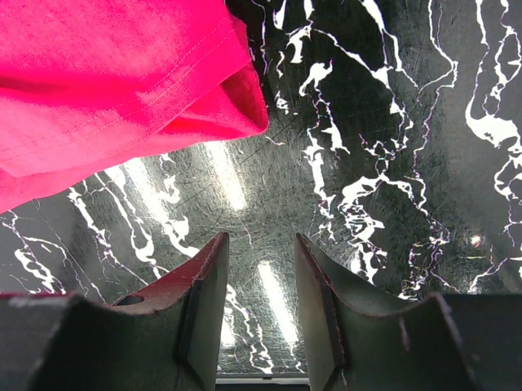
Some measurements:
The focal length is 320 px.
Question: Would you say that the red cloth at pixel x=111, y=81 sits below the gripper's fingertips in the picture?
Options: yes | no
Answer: no

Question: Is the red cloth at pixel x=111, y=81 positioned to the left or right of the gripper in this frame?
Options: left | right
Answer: left

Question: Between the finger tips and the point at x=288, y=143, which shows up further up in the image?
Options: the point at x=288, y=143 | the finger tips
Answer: the point at x=288, y=143

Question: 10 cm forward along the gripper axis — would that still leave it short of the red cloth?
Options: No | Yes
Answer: No

